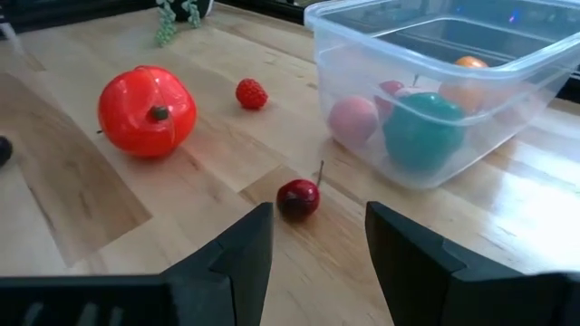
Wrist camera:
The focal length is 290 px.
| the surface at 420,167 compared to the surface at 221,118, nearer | the surface at 420,167 |
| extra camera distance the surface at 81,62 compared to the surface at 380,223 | 9.7 inches |
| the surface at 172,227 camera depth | 6.3 inches |
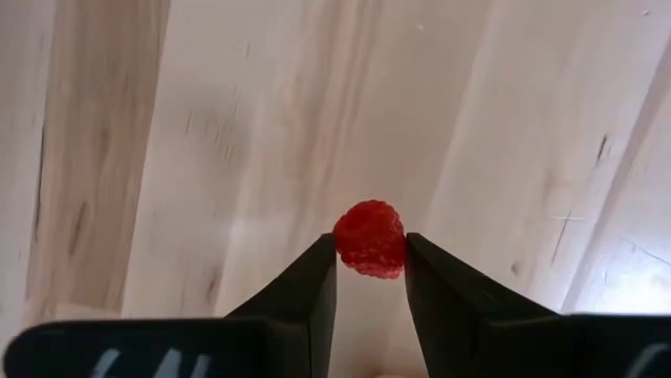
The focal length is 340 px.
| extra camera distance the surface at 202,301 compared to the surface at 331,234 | 2.4 inches |
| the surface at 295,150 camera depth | 6.2 inches |
